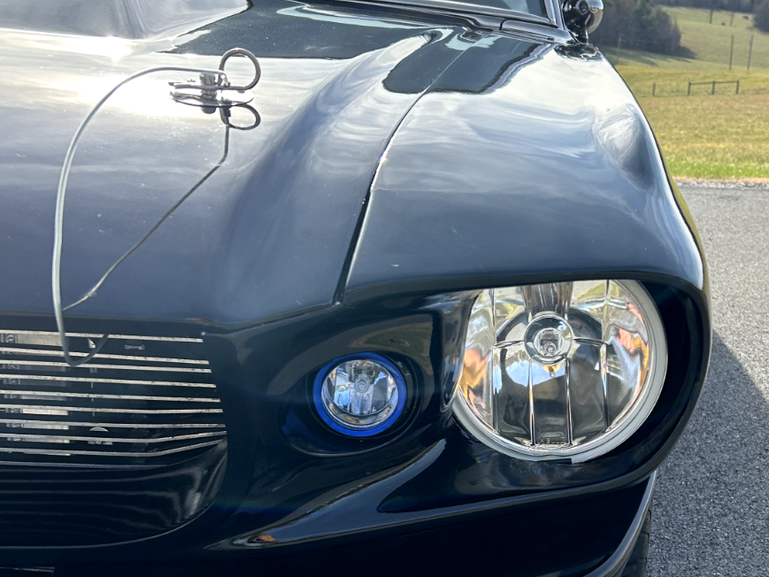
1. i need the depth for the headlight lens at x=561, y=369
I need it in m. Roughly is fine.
1.16 m
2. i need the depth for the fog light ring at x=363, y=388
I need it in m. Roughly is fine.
1.12 m
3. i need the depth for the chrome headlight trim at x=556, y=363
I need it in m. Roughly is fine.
1.16 m
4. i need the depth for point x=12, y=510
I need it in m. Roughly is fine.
1.10 m
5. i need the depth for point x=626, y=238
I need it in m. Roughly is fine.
1.16 m
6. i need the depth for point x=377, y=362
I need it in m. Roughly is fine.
1.12 m
